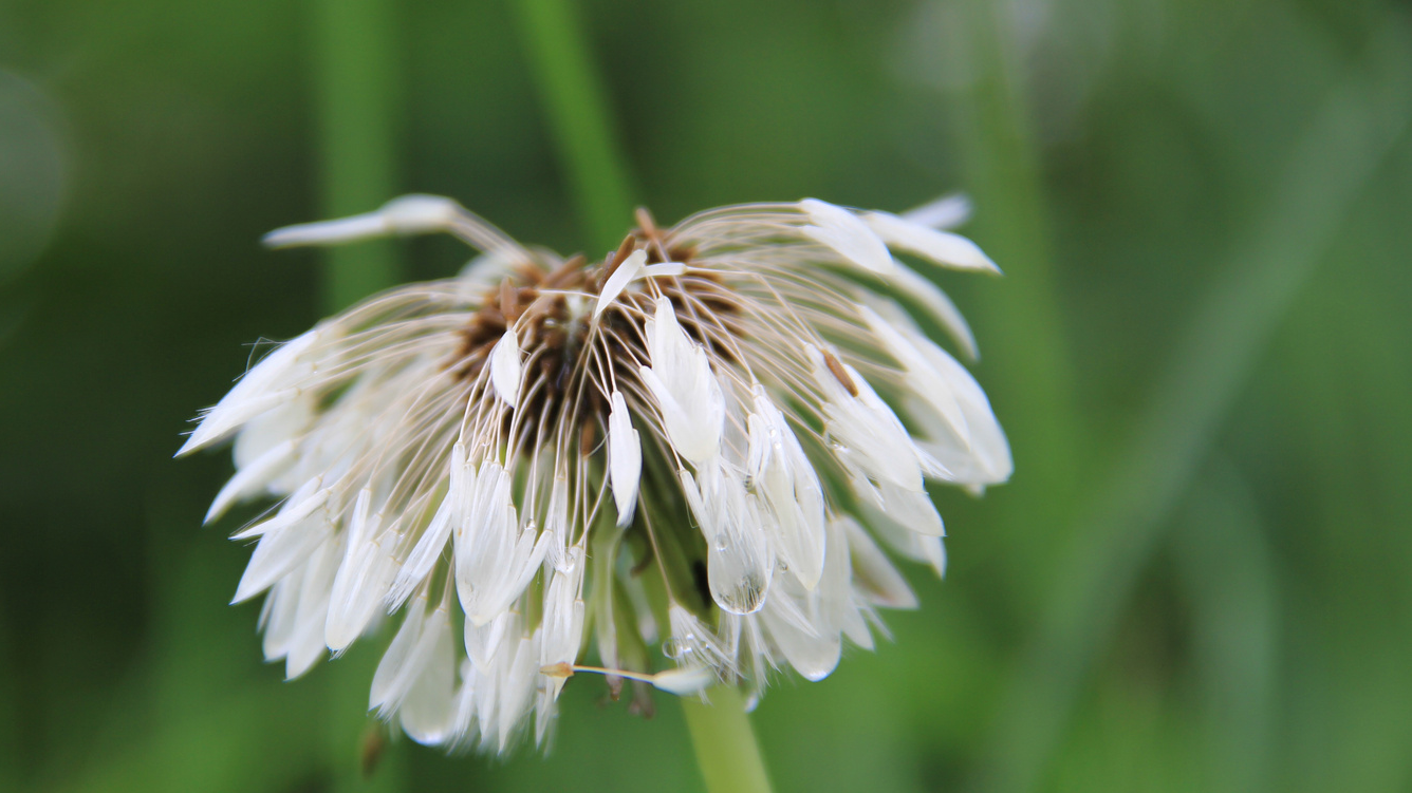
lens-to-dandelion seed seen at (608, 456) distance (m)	0.053
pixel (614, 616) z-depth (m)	0.059
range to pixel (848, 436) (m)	0.054
